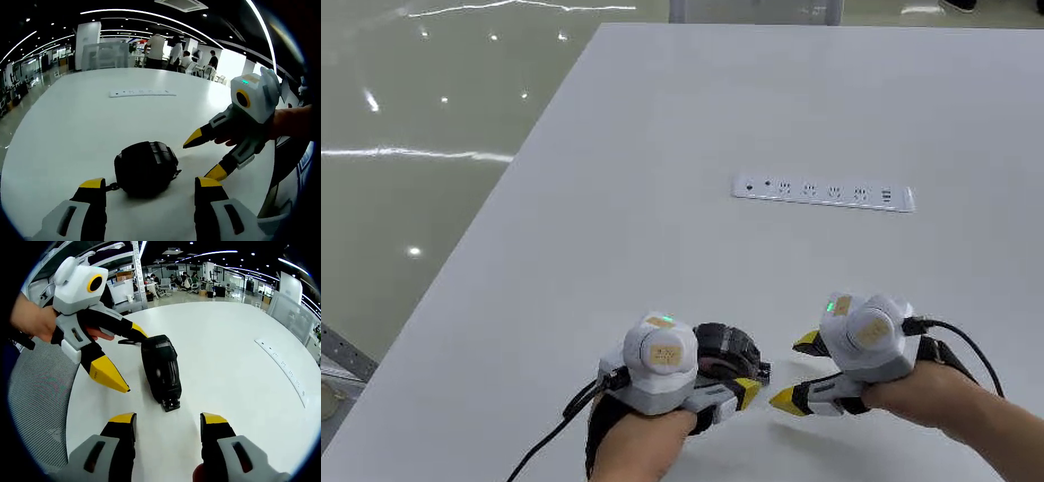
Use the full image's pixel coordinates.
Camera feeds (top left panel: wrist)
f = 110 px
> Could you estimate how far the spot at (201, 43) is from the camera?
188.6 in
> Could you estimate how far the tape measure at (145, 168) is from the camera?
4.4 in
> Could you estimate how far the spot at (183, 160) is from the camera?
8.5 in
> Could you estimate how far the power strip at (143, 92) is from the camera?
17.2 in
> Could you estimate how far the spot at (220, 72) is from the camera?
166.6 in
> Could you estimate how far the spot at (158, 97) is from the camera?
16.9 in
